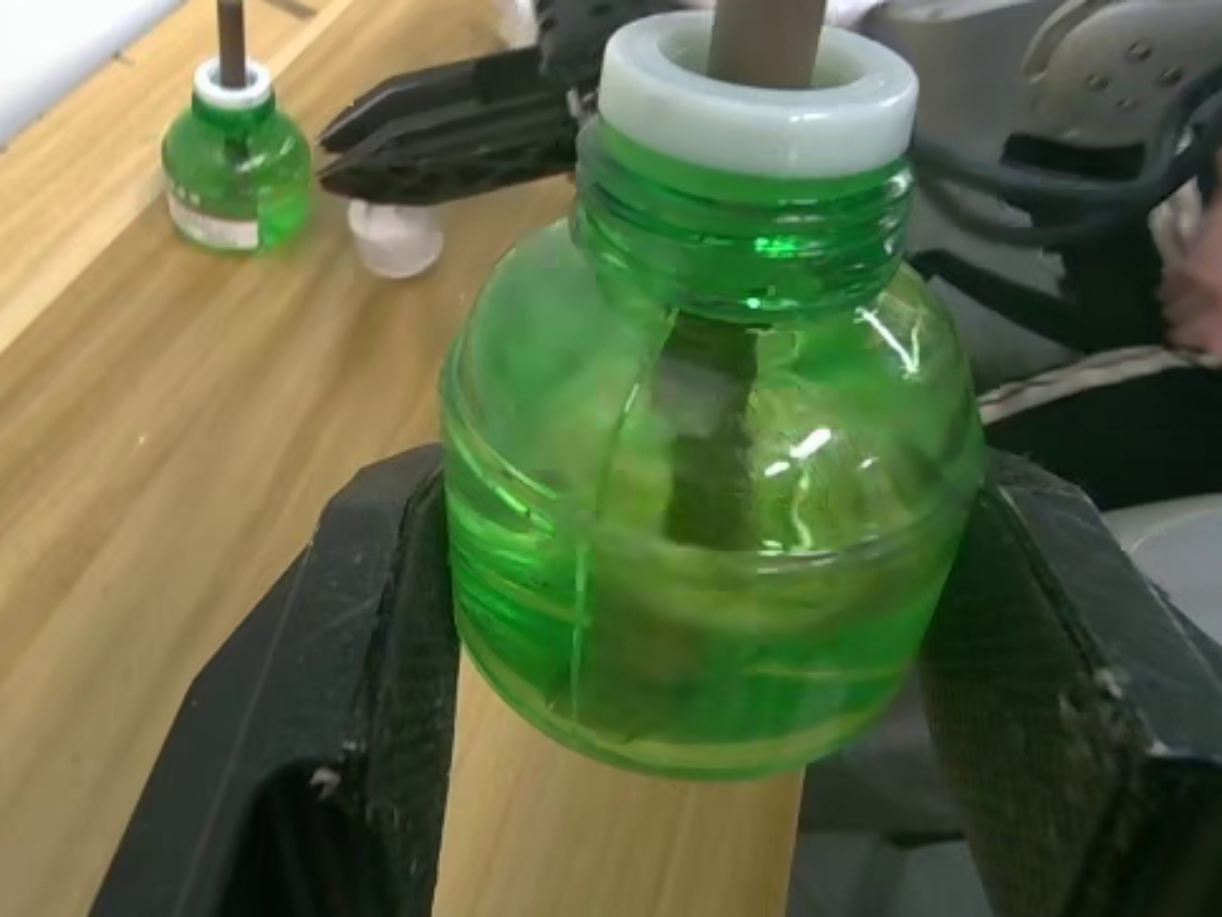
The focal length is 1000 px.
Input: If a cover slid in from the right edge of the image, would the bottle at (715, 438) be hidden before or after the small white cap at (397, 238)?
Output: before
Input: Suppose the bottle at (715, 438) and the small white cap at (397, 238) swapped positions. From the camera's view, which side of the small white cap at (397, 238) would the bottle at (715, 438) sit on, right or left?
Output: left
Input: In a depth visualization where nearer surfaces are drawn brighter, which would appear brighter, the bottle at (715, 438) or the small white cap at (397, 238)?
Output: the bottle
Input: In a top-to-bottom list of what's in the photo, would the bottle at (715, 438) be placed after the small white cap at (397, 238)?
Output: yes
